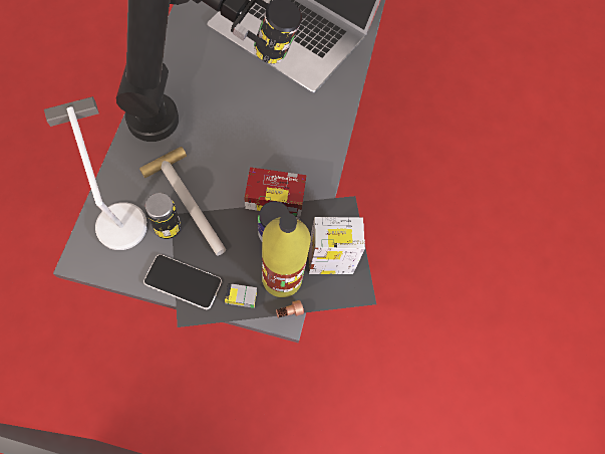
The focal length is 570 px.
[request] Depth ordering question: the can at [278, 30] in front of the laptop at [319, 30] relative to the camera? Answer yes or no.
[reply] Yes.
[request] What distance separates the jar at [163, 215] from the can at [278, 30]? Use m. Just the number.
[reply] 0.43
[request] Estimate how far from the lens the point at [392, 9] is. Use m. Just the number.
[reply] 2.63
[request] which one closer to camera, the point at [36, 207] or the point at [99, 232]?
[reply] point at [99, 232]
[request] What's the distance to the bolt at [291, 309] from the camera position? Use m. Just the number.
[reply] 1.19
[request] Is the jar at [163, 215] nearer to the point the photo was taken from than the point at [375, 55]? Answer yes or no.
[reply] Yes.
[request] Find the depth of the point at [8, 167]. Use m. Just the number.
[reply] 2.19
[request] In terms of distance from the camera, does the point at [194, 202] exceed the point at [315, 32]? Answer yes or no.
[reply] No.
